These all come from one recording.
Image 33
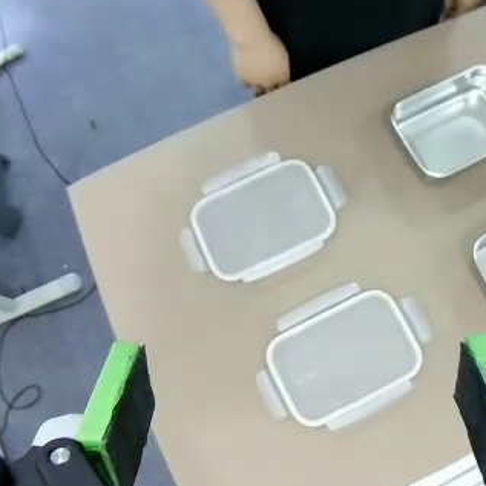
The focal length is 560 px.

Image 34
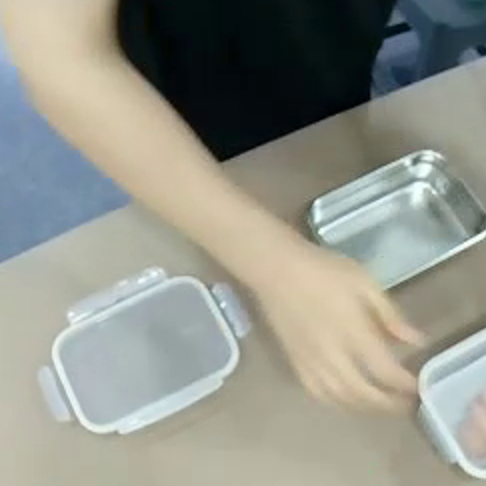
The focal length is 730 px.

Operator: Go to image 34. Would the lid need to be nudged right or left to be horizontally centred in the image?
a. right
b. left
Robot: a. right
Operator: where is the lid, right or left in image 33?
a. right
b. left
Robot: a. right
